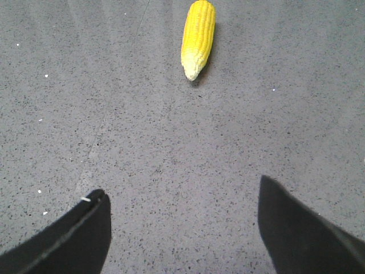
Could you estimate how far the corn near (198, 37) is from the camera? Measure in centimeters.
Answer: 41.4 cm
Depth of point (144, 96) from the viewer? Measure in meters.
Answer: 0.393 m
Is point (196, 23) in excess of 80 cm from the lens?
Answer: nope
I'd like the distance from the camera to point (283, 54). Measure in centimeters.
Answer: 45.7 cm
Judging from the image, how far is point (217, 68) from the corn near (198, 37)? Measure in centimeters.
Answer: 5.5 cm
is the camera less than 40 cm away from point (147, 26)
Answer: nope
